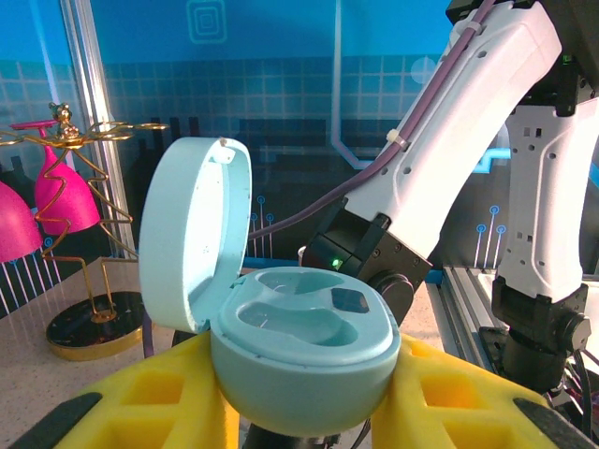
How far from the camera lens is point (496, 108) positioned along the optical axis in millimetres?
251

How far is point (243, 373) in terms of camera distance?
6.2cm

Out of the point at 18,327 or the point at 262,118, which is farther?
the point at 262,118

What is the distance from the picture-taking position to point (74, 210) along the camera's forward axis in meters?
0.564

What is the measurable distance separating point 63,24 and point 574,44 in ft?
2.669

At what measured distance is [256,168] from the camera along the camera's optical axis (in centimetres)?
75.6

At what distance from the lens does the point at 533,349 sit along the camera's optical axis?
1.335 ft

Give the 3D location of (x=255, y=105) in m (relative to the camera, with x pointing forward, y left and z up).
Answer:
(0.712, 0.087, 0.232)

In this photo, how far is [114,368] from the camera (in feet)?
1.593

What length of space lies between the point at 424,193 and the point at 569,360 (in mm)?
417

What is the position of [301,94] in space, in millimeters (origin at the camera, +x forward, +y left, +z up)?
(689, -5, 246)

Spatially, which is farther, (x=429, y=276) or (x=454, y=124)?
(x=429, y=276)

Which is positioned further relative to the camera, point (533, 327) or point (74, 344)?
point (74, 344)

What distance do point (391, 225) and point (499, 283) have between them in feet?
0.839

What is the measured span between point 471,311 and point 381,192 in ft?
1.457

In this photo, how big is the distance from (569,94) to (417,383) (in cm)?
31.6

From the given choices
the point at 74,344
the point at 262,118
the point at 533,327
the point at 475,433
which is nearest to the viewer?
the point at 475,433

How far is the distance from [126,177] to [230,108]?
0.299 meters

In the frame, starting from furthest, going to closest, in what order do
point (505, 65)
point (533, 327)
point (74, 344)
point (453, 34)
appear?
point (74, 344) > point (533, 327) > point (453, 34) > point (505, 65)

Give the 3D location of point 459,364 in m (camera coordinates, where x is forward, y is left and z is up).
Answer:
(0.071, -0.032, -0.028)

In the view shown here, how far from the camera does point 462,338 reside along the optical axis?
0.548 metres

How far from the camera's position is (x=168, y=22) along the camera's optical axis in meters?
0.688

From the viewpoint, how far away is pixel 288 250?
805 millimetres
